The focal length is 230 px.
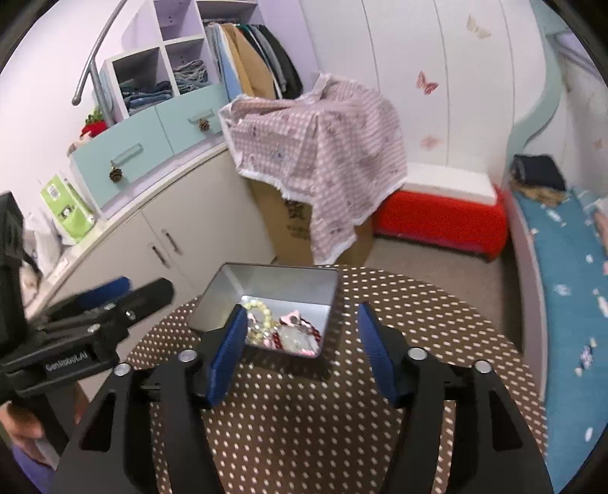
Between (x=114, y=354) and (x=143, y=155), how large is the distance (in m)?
0.894

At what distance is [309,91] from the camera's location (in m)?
1.157

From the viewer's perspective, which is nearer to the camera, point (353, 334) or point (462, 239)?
point (353, 334)

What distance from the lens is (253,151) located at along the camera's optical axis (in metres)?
0.863

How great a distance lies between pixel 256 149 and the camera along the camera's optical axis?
2.787ft

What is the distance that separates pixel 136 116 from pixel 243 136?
0.446m

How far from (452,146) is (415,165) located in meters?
0.267

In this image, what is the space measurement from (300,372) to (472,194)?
3.793 feet

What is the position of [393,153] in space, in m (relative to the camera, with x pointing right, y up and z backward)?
(0.476, 0.506, -1.044)

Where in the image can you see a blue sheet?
(570, 266)

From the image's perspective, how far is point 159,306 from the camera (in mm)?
122

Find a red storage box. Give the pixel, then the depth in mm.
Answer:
(441, 217), 1024 mm

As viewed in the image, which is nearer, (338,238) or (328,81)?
(338,238)

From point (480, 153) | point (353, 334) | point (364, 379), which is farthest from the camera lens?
point (480, 153)

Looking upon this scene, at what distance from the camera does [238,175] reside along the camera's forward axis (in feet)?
3.210

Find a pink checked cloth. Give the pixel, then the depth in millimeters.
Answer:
(323, 148), 686 millimeters

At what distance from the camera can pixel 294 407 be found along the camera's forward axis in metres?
0.193

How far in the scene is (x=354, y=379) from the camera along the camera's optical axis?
202 mm

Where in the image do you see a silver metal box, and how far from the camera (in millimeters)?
(266, 283), 277 millimeters

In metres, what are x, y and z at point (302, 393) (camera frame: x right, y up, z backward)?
(0.003, -0.139, -0.204)

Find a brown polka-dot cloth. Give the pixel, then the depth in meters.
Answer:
(315, 418), 0.181 meters

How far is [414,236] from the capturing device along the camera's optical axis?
1197 millimetres
